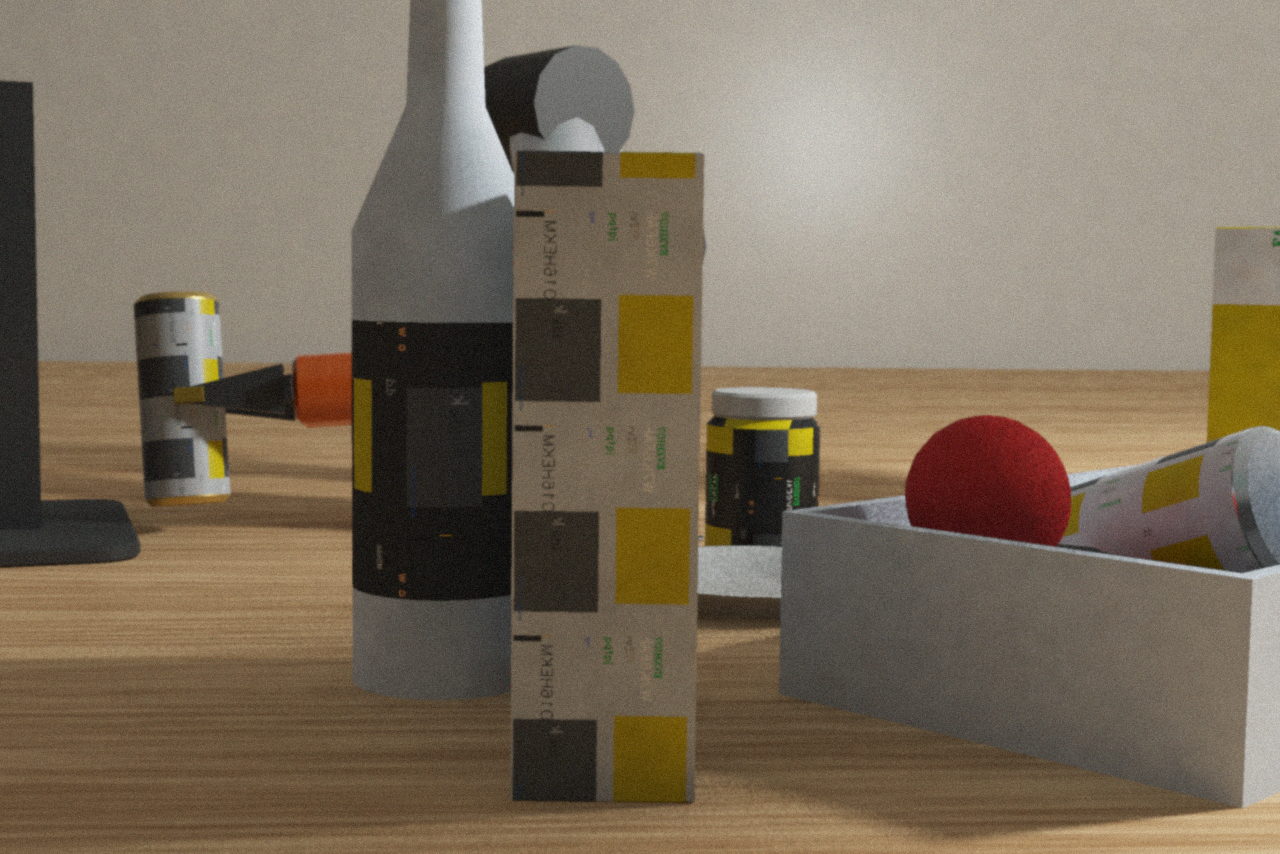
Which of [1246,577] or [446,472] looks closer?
[1246,577]

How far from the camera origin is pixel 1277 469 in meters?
0.717

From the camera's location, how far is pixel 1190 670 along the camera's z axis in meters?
0.563

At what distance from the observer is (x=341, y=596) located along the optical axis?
2.926 ft

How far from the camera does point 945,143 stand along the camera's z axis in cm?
318.2

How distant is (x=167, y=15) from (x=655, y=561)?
276.8 centimetres

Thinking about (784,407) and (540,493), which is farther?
(784,407)

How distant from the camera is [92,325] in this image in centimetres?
309.6

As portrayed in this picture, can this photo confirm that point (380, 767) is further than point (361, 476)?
No

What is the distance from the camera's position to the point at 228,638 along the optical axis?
0.787 metres

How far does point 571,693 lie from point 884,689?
6.33 inches

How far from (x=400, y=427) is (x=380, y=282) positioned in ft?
0.189

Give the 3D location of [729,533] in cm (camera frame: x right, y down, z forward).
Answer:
(5.2, 6.2, 99.6)

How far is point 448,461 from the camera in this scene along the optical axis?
0.670 meters

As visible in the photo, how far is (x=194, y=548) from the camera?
1039 mm

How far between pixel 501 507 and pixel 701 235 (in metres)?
0.191

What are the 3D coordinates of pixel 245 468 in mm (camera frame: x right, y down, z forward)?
(-338, 36, 1460)

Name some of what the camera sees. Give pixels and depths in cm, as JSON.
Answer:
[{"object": "can", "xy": [168, 426], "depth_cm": 106.6}]
